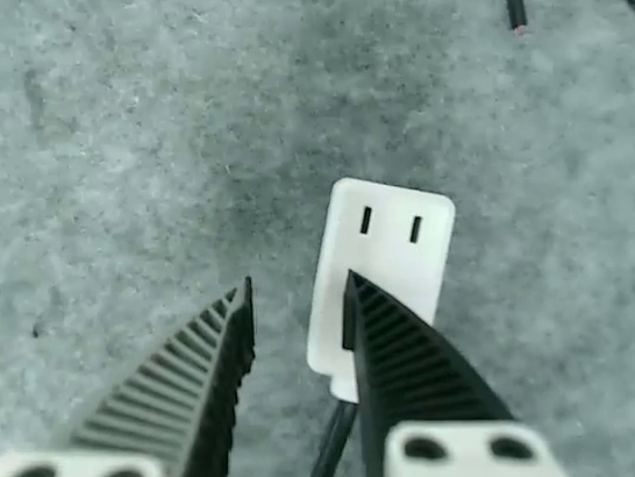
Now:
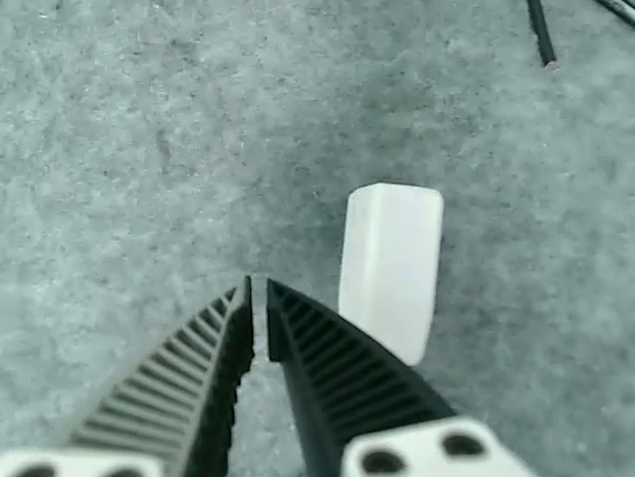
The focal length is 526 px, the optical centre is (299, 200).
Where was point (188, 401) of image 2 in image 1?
on the gripper
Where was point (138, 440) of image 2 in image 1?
on the gripper
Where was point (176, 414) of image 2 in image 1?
on the gripper
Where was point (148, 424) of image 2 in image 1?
on the gripper
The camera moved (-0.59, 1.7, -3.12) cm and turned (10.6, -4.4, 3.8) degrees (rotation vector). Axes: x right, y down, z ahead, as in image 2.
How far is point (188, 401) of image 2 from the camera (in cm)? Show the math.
In image 1: it moves with the camera, so can't triangulate
Depth: about 8.7 cm
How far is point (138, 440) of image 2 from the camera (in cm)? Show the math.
In image 1: it moves with the camera, so can't triangulate
Depth: about 8.0 cm
